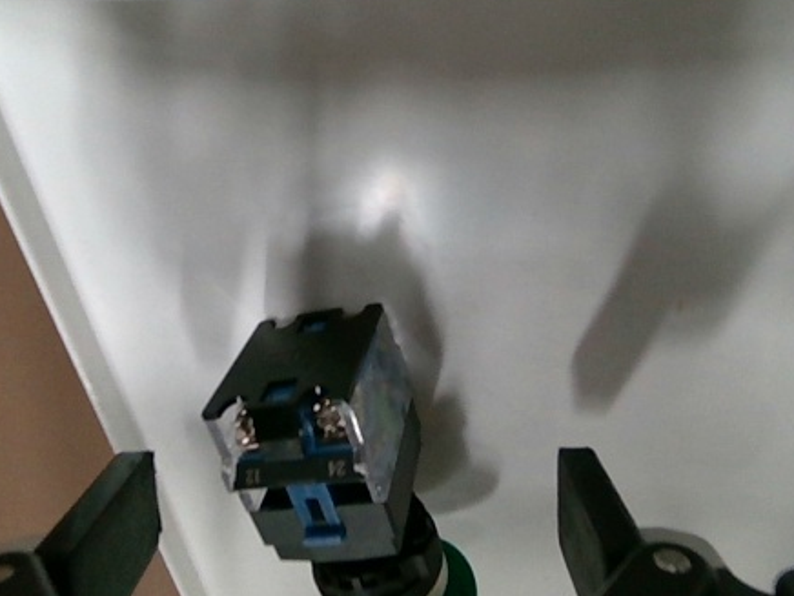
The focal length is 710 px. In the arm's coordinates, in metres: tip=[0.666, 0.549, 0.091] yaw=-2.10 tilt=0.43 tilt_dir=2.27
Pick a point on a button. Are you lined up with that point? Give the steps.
Button: pixel (328, 452)
Going straight down, the gripper lands at: (356, 465)
Offset right in the picture ≈ 0.001 m
Offset up in the picture ≈ 0.031 m
Picture right, in the arm's axes = (cos(yaw), sin(yaw)) = (cos(-2.10), sin(-2.10)) = (-0.505, -0.863)
Picture up, in the arm's axes = (-sin(yaw), cos(yaw)) = (0.863, -0.505)
Move = offset right × picture right + offset up × picture up = 0.001 × (-0.505, -0.863) + 0.031 × (0.863, -0.505) = (0.026, -0.017) m
Target = tip + move = (0.666, 0.549) + (0.026, -0.017) = (0.692, 0.532) m
Length of the move = √(0.026² + (-0.017)²) = 0.031 m
Lined up (within 0.02 m)? 0.031 ≥ 0.02, so no
